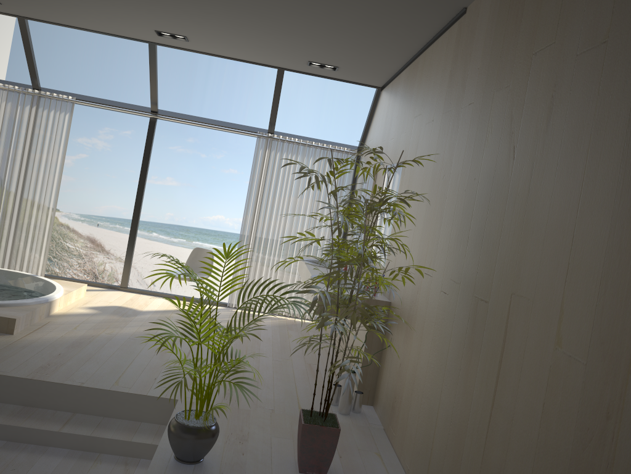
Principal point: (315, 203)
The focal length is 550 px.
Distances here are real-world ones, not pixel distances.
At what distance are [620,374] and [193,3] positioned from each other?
3.86 meters

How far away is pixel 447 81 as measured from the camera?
355cm

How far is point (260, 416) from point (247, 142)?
1371cm

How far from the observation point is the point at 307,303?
9.63 feet

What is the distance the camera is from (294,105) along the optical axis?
657 inches

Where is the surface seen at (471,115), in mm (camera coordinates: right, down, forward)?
(855, -487, 2987)

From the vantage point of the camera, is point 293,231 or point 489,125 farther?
point 293,231

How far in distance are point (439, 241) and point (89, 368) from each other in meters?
2.53

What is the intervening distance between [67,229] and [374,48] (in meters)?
13.2

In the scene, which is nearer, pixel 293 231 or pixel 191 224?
pixel 293 231

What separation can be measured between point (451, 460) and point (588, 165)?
4.83 feet

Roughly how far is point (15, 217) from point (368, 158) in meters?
4.04

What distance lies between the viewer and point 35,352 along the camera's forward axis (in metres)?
3.87

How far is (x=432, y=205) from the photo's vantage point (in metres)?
3.40

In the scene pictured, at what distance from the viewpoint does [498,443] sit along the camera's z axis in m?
2.07

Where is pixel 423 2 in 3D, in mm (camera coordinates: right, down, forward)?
(683, -1273, 3443)

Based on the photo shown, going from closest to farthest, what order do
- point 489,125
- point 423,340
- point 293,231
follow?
point 489,125
point 423,340
point 293,231

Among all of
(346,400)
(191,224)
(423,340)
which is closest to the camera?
(423,340)

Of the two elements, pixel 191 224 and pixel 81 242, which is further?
pixel 191 224

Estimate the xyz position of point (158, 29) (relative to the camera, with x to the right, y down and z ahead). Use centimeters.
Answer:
(-149, -166, 519)

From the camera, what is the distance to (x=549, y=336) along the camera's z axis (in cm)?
185

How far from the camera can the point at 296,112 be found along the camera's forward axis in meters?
16.7

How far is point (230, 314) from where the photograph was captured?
20.1ft
